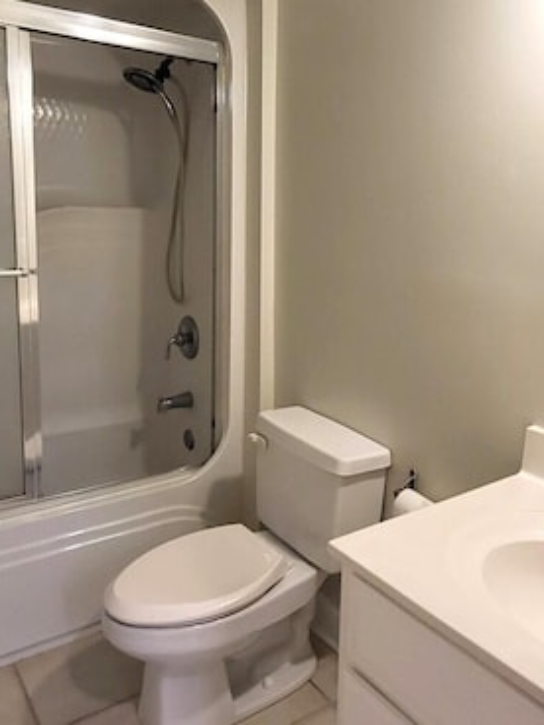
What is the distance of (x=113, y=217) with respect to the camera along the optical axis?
2862mm

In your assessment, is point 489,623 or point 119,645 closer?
point 489,623

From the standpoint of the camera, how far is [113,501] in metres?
2.19

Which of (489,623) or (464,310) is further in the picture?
(464,310)

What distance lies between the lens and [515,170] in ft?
4.31

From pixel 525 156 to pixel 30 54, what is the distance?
1.52 meters

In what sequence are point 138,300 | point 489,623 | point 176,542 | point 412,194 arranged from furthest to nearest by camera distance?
point 138,300
point 176,542
point 412,194
point 489,623

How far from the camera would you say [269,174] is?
2.10m

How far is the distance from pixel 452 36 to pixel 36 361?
5.34 ft

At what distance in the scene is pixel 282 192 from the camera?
2098mm

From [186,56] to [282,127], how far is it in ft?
1.31

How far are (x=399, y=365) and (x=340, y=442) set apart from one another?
11.2 inches

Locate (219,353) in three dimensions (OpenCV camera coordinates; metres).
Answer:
(-0.17, -0.05, 2.32)

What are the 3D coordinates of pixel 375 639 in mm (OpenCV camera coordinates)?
(172, 430, 1052)

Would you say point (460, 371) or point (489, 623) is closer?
point (489, 623)

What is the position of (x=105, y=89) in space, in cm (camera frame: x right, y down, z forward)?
(-67, -115, 268)

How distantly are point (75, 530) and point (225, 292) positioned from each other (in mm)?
886

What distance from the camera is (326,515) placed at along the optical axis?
5.82 feet

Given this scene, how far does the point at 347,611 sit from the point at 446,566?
197 mm

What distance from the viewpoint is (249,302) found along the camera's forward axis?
7.28 ft

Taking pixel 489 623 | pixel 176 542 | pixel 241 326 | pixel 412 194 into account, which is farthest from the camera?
pixel 241 326

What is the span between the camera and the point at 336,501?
174cm

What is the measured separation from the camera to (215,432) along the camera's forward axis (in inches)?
94.5
